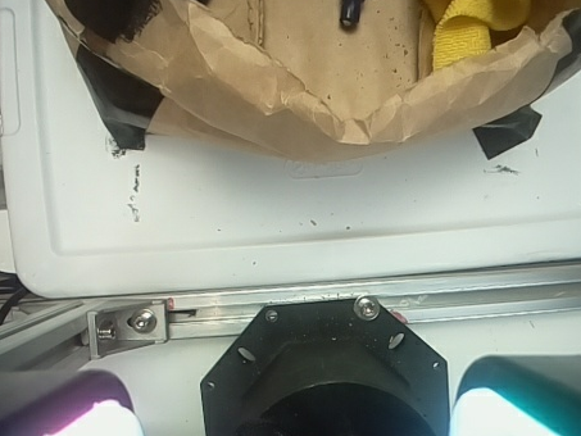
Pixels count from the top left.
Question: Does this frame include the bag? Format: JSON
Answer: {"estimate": true}

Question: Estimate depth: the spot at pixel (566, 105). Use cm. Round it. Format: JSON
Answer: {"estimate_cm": 28}

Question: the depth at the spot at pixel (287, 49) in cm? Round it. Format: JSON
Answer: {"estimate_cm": 28}

